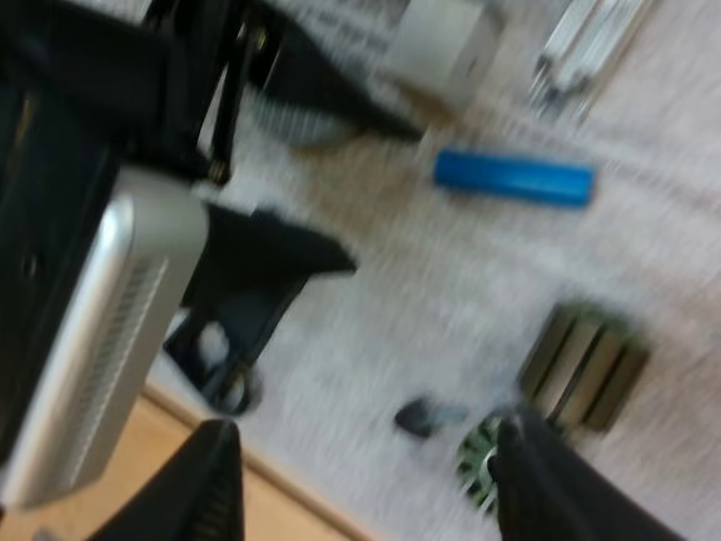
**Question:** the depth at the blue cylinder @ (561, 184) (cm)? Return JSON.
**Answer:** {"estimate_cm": 31}

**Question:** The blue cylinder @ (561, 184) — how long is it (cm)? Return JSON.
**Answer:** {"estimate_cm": 6}

